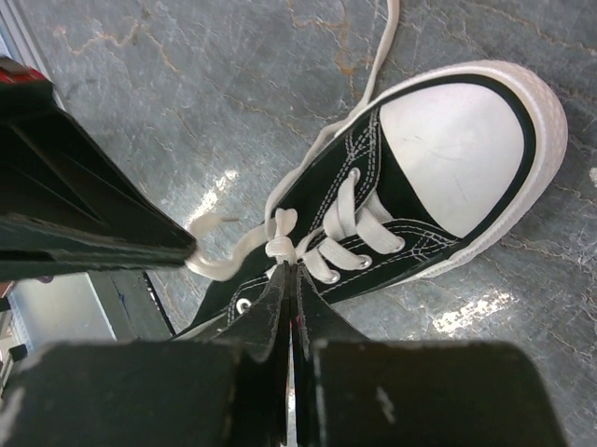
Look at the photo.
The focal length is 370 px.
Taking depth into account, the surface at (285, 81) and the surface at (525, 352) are 20.9cm apart.
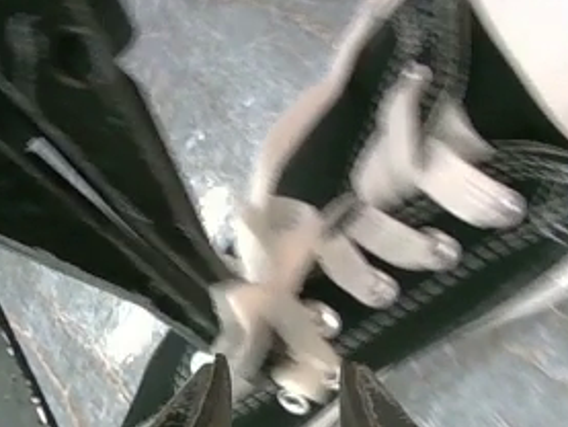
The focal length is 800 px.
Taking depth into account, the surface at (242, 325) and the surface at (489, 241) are 5.9cm apart.
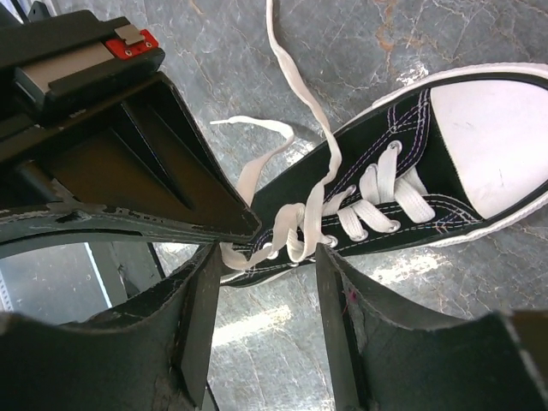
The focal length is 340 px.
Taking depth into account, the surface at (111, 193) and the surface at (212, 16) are 22.4cm apart.
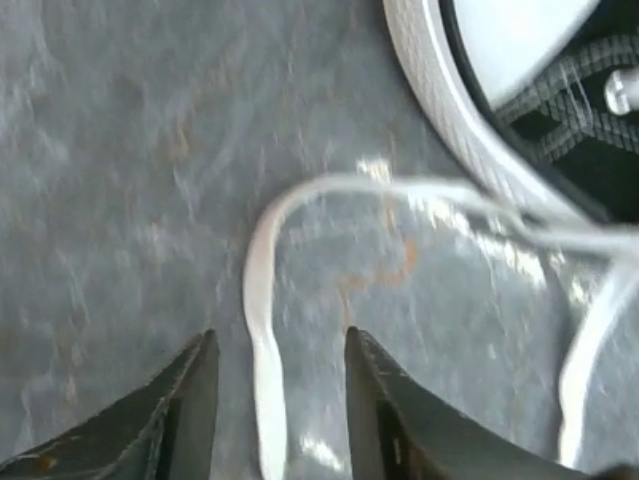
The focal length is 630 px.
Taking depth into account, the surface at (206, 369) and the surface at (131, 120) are 10.0cm apart.
